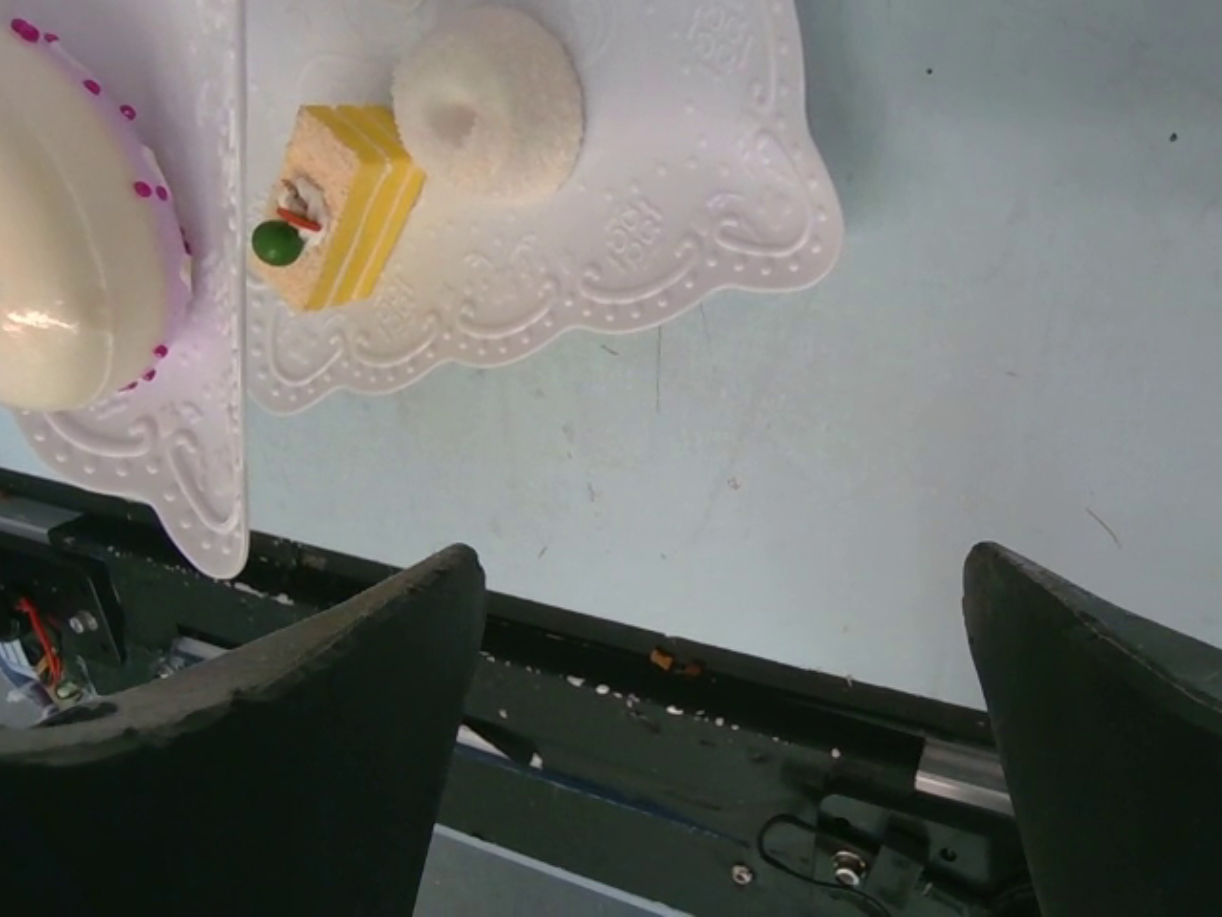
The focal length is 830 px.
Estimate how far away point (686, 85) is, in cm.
23.9
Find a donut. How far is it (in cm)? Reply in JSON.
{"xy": [50, 266], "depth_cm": 12.9}
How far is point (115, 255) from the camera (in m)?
0.134
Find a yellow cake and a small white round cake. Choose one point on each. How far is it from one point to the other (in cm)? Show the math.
Yellow cake: pixel (354, 180), depth ≈ 25.2 cm
Small white round cake: pixel (487, 86), depth ≈ 23.3 cm
Gap across the image ≈ 5.1 cm
Depth gap = 25.2 - 23.3 = 1.9 cm
Straight-line distance = √(gap across the image² + depth gap²) = √(5.1² + 1.9²) = 5.4 cm
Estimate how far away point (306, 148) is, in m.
0.254
